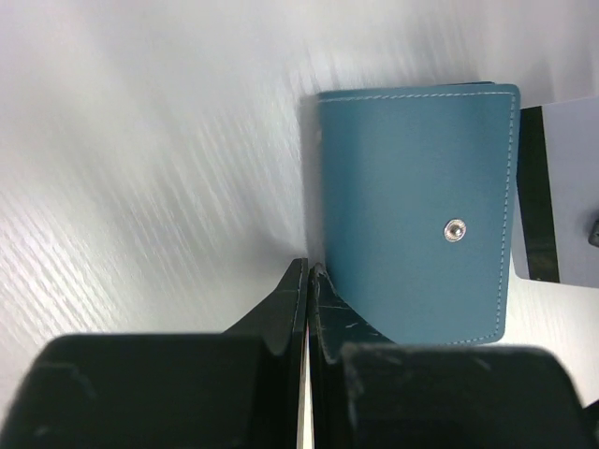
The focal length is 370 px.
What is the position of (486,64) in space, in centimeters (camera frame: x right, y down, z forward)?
(7.5, -6.7, 14.9)

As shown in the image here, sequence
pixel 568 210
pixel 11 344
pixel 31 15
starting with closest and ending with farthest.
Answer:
pixel 31 15 < pixel 11 344 < pixel 568 210

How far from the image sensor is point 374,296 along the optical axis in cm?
13.9

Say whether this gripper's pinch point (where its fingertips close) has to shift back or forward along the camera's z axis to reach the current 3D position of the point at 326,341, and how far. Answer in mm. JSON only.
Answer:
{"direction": "back", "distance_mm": 77}

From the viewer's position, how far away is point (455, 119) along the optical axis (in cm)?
12.8

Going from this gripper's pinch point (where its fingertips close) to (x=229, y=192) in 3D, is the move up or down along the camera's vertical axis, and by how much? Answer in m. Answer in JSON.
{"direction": "up", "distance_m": 0.031}

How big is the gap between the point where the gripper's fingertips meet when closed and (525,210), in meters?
0.104

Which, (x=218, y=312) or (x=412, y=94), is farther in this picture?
(x=218, y=312)

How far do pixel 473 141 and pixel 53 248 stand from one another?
0.152m

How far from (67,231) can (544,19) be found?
20.3 cm

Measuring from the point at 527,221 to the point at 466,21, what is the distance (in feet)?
0.298

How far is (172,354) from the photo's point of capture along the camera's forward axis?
33mm

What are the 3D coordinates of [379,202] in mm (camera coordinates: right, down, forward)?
(27, -8, 131)

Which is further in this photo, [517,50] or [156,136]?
[517,50]

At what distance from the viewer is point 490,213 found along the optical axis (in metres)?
0.140

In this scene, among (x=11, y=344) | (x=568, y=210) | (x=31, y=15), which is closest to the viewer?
(x=31, y=15)

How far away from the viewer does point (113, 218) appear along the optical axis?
0.127 m

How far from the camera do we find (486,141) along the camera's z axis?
0.132m

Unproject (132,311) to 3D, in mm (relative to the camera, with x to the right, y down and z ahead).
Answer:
(-65, 32, 137)

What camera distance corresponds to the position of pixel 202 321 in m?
0.145

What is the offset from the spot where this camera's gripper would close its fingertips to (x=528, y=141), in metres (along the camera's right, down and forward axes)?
(0.092, -0.054, 0.001)

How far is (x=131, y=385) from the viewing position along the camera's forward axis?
31mm

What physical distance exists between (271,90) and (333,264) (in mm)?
68

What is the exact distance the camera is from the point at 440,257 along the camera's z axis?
140 mm

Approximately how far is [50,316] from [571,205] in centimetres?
20.6

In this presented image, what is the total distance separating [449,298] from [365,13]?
0.370 feet

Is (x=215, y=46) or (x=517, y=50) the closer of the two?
(x=215, y=46)
